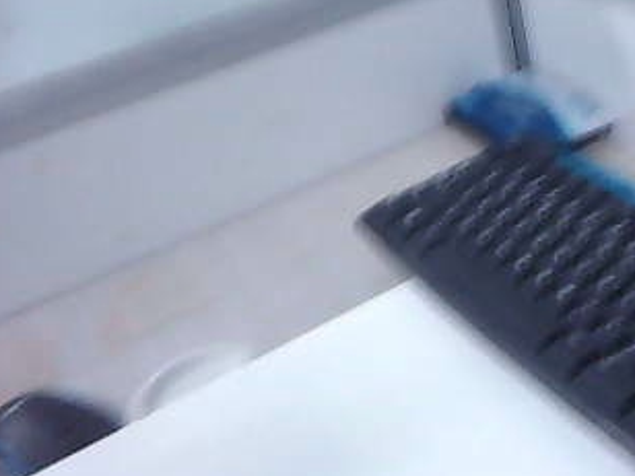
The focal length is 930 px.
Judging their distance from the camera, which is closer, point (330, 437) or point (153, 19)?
point (330, 437)

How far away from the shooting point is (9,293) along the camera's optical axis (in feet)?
2.405

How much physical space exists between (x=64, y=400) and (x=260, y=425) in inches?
6.18

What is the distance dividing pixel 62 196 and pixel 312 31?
0.222 metres

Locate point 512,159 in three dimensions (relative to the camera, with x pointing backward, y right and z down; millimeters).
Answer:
(-613, 129, -52)

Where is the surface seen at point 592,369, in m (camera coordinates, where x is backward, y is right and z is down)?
(-0.426, 0.126, 0.061)

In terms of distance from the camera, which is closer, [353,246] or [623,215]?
[623,215]

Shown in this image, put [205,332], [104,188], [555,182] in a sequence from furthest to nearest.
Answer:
[104,188]
[205,332]
[555,182]

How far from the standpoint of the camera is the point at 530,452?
0.429 m

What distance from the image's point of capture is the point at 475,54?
807mm

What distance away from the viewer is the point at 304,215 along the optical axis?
29.96 inches

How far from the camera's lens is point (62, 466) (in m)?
0.514

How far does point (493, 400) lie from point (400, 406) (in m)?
0.047

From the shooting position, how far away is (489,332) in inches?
19.02

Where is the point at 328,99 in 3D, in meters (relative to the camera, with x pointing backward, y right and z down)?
(-0.768, 0.009, -0.113)

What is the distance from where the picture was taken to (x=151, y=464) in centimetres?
49.6

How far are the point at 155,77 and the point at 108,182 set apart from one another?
0.086 metres

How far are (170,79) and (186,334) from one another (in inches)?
7.48

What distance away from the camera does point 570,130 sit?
72.7 cm

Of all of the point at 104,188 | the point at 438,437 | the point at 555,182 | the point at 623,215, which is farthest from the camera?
the point at 104,188

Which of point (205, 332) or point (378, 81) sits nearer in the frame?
point (205, 332)

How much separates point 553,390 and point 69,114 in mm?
415

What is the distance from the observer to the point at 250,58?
0.729 meters
